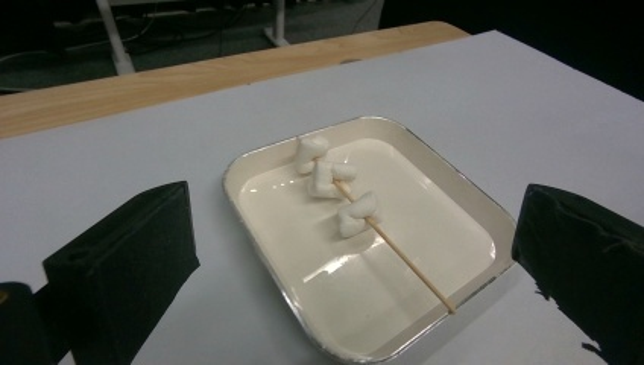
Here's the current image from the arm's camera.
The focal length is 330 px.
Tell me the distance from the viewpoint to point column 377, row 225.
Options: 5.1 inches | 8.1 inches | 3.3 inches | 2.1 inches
8.1 inches
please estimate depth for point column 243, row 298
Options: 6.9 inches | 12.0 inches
6.9 inches
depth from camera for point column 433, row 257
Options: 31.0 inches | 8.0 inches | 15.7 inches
8.0 inches
